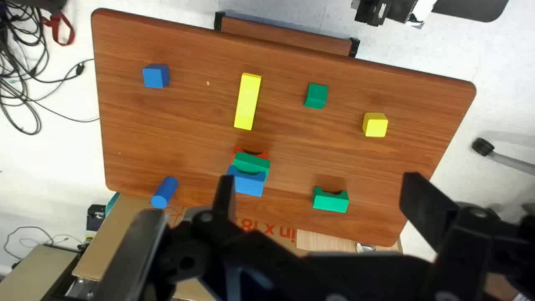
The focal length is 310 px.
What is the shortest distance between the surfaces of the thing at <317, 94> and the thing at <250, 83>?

73 millimeters

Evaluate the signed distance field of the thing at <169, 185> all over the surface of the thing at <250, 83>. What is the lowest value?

170 millimeters

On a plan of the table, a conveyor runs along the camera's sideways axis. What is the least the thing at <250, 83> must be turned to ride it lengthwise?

78°

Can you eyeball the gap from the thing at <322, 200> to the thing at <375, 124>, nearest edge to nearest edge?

123 millimeters

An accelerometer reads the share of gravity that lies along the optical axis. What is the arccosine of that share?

29°

